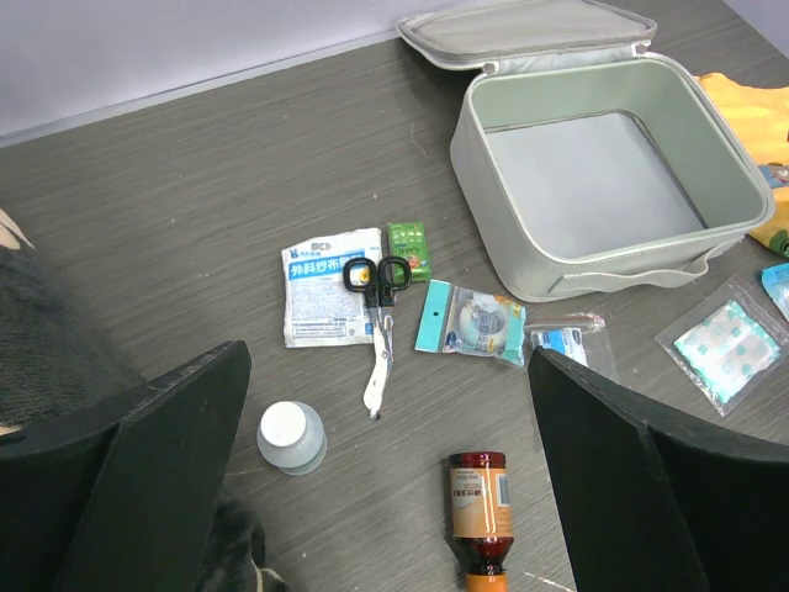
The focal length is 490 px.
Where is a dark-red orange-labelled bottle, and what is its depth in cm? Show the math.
Position in the image: (477, 474)
Edges: (454, 524), (510, 519)
Size in pixels = sqrt((510 - 454)**2 + (524 - 519)**2) = 56 px
Physical size ~ 4.1 cm
Distance = focal length * physical size / size in pixels = 490 * 4.1 / 56 = 35.9 cm
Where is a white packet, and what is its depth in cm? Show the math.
Position in the image: (324, 315)
Edges: (331, 236), (333, 345)
Size in pixels = sqrt((333 - 331)**2 + (345 - 236)**2) = 109 px
Physical size ~ 10.3 cm
Distance = focal length * physical size / size in pixels = 490 * 10.3 / 109 = 46.3 cm
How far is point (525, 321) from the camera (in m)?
0.456
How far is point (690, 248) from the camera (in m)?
0.425
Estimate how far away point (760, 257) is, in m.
0.517
